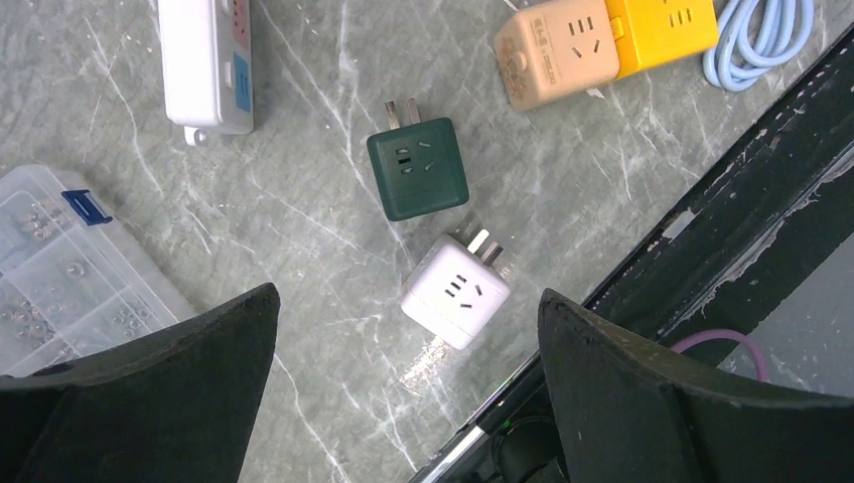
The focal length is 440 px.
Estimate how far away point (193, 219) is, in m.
0.333
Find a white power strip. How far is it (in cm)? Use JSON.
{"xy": [205, 42], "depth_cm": 24.0}
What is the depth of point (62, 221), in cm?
28.7
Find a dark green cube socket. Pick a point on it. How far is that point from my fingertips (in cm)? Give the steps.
Where the fingertips would meet: pixel (408, 295), depth ≈ 14.9 cm
Dark green cube socket: pixel (413, 151), depth ≈ 27.5 cm
Ahead = object depth - fingertip depth = 27.5 - 14.9 = 12.6 cm
Right of the fingertips ≈ -0.2 cm
Down from the fingertips ≈ -7.6 cm
Total distance = √(ahead² + right² + down²) = √(12.6² + (-0.2)² + (-7.6)²) = 14.7 cm
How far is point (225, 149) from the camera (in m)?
0.325
